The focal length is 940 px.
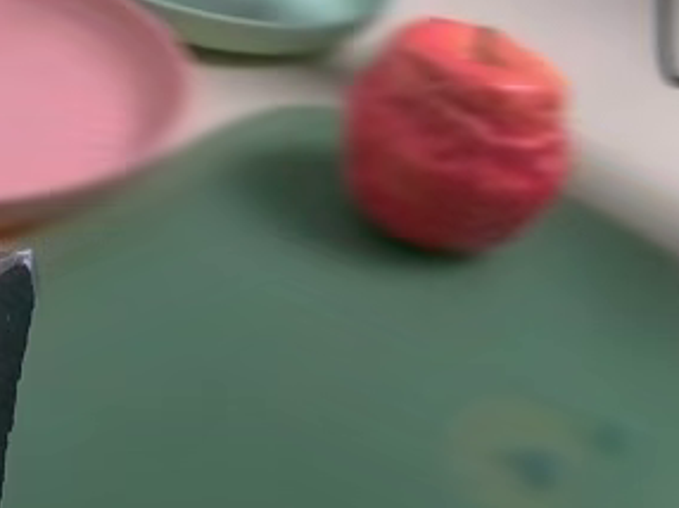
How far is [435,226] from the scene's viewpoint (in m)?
0.31

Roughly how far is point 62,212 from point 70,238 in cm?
1.3

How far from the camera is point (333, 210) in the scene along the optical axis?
330mm

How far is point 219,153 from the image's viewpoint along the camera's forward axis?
344 millimetres

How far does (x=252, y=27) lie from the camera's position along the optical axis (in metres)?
0.41

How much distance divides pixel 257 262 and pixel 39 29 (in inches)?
6.23

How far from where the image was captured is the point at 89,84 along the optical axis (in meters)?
0.35

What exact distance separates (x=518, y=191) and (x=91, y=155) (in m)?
0.14

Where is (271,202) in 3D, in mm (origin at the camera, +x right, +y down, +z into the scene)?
(-24, -18, 325)

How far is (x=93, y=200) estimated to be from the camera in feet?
0.97

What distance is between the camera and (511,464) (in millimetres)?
252

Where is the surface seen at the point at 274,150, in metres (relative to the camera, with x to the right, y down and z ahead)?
(-0.025, -0.039, 0.354)

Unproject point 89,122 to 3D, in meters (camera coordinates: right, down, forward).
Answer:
(-0.090, -0.047, 0.329)

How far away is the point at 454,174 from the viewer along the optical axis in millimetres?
298

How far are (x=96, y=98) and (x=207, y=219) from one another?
7.5 centimetres

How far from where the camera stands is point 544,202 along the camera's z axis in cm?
31.6
